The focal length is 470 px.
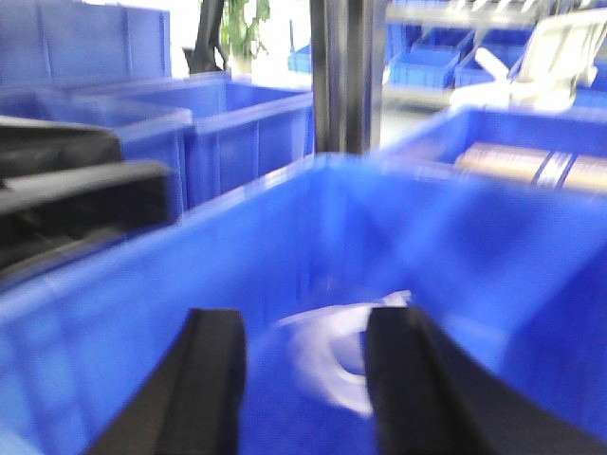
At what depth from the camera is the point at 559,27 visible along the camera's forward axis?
182.3 cm

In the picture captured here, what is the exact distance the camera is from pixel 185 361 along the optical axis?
0.091 m

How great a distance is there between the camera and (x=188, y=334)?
10.0cm

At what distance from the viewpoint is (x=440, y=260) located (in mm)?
505

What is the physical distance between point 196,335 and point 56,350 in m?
0.239

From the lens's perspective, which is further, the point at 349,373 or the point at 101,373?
the point at 349,373

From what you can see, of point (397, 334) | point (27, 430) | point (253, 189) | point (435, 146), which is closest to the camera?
point (397, 334)

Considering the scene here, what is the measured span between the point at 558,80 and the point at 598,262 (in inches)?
72.45

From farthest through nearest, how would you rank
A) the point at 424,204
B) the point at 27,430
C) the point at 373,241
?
the point at 373,241, the point at 424,204, the point at 27,430

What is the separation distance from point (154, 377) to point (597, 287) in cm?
45.2

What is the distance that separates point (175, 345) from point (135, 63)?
43.80 inches

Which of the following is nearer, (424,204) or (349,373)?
(349,373)

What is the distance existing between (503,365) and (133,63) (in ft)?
3.224

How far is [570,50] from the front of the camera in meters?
1.889

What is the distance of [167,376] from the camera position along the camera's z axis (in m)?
0.087

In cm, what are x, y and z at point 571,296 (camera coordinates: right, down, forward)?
(25.3, 7.7, 44.6)

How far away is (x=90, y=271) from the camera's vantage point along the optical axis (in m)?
0.303

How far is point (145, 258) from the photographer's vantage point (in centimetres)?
33.7

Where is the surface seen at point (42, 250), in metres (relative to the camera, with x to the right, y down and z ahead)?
(-0.089, 0.012, 0.162)

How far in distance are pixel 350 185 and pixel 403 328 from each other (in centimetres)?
43.9

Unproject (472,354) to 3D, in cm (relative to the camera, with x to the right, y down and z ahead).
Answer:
(17.1, 14.1, 47.5)

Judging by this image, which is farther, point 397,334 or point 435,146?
point 435,146

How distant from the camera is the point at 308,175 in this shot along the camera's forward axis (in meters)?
0.516
